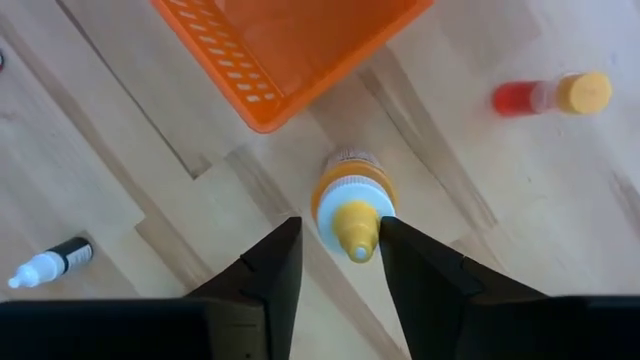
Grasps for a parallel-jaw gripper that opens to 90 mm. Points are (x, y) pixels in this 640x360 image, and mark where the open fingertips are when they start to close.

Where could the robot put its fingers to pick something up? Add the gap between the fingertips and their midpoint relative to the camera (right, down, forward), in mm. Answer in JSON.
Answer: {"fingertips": [[541, 137], [543, 55]], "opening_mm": 38, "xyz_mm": [107, -39, 154]}

